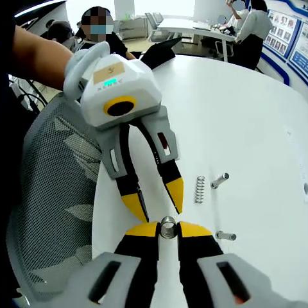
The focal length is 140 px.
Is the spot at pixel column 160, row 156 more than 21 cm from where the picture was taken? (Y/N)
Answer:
N.
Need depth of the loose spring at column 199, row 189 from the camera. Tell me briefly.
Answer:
24 cm.
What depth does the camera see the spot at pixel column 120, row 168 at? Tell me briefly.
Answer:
Estimated at 15 cm.
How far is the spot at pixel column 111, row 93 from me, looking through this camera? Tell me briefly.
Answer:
Looks like 9 cm.
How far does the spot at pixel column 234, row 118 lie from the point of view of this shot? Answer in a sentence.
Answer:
Its depth is about 33 cm.
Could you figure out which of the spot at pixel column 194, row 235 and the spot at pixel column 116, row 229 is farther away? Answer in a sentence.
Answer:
The spot at pixel column 116, row 229 is the more distant one.
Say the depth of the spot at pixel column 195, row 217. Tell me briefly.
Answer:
About 22 cm from the camera.
